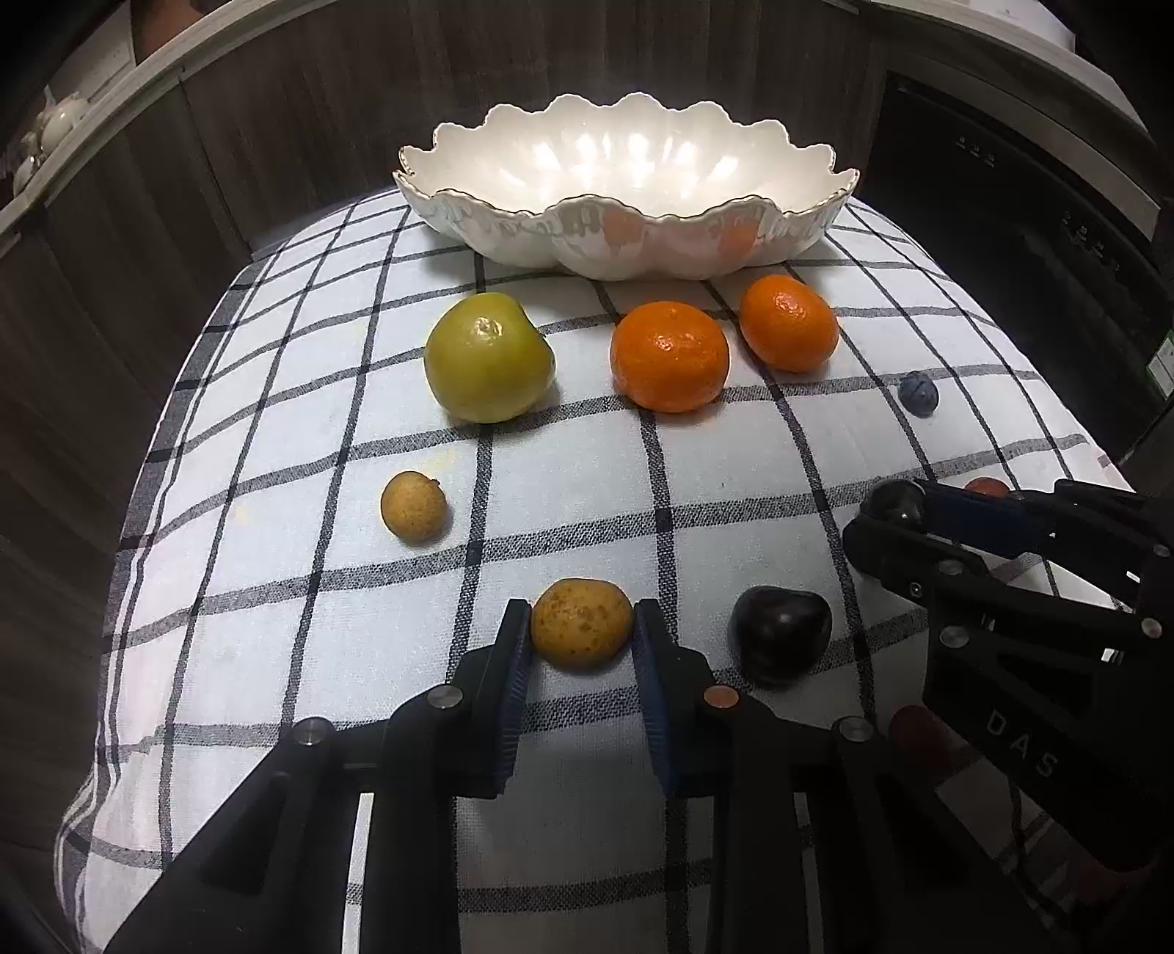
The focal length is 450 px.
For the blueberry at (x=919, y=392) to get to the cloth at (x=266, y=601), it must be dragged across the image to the left.
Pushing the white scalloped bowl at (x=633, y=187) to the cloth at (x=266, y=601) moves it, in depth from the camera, closer
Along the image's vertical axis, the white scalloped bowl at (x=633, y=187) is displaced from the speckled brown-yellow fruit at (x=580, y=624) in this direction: up.
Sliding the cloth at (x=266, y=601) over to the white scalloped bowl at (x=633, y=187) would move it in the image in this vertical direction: up.
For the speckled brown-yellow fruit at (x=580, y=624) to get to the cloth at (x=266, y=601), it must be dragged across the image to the left.
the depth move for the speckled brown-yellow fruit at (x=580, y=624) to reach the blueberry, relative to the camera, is farther
